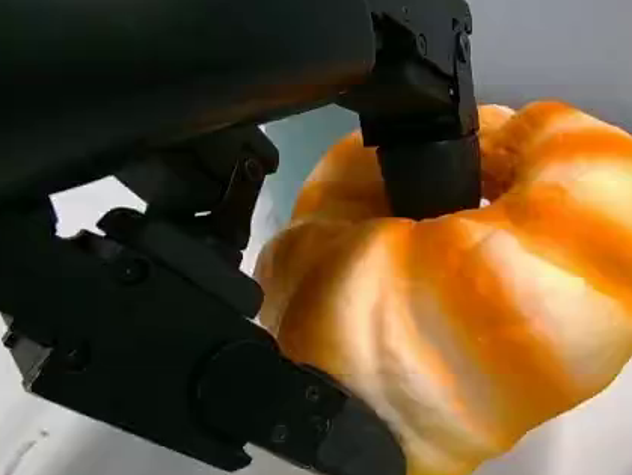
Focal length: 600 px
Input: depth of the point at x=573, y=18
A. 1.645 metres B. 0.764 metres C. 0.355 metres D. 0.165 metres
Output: C
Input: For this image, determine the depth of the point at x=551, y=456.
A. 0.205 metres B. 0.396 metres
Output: A
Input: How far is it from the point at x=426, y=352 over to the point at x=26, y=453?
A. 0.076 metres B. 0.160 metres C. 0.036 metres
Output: B
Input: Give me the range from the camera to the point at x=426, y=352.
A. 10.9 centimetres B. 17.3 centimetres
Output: A
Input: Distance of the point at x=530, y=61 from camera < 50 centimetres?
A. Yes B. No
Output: A
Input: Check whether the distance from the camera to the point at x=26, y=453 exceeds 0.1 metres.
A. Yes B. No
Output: A
